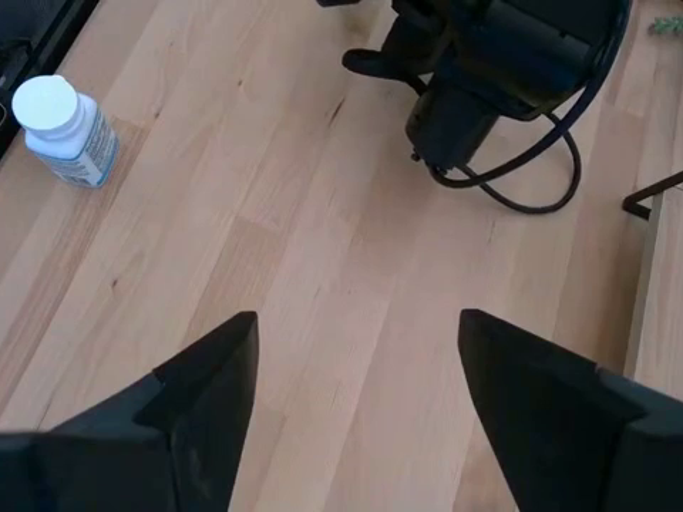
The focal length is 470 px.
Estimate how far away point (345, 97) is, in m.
0.419
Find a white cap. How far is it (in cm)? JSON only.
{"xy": [44, 101], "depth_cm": 29.8}
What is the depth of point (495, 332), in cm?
9.5
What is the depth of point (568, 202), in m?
0.422
